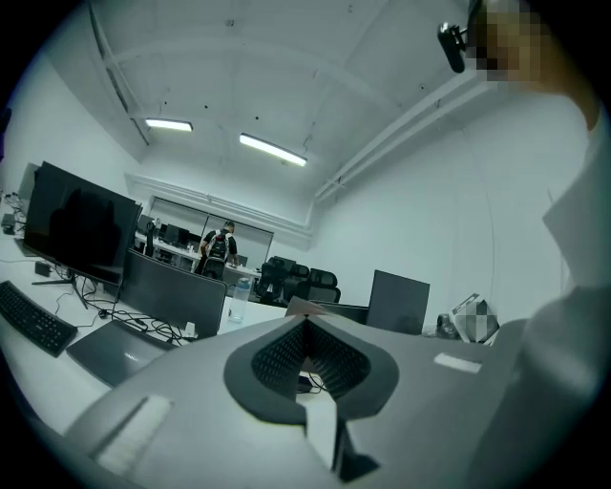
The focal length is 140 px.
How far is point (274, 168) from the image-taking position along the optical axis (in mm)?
3367

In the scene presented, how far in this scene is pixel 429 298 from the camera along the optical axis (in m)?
0.948

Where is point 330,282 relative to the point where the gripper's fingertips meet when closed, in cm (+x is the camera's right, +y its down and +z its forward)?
(27.5, 35.9, 137.7)

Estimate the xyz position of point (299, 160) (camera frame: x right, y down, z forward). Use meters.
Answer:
(-0.081, -1.373, 2.194)

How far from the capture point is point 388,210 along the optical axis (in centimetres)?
170.4

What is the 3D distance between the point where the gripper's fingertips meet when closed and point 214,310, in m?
0.566

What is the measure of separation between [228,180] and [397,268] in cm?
383.2

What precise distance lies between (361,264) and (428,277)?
956 millimetres

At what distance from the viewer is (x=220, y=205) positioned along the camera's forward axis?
121.28 inches

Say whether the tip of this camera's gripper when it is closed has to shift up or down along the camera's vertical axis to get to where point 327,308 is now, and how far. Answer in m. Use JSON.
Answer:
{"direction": "down", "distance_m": 0.243}

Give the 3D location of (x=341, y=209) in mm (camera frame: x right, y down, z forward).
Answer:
(783, -718, 2939)

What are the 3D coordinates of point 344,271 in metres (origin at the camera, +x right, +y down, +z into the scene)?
(0.643, 0.454, 2.243)

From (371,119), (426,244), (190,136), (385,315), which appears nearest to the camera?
(385,315)

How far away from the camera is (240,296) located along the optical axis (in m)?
0.706

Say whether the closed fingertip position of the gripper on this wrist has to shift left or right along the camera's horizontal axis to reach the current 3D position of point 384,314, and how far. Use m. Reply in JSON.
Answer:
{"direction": "right", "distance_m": 0.381}

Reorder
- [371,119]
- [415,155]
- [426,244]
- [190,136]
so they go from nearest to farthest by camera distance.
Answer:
[426,244] → [415,155] → [371,119] → [190,136]

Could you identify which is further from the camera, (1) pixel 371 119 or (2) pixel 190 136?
(2) pixel 190 136

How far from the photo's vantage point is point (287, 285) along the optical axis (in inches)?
84.84

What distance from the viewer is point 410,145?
1473 millimetres

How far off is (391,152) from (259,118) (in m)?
2.338

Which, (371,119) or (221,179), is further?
(221,179)

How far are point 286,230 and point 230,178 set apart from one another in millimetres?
1940

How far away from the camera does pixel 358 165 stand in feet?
7.189

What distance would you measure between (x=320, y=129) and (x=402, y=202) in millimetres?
1843

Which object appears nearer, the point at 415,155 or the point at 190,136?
the point at 415,155

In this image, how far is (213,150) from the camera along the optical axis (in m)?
2.913

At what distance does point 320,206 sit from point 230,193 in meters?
2.340
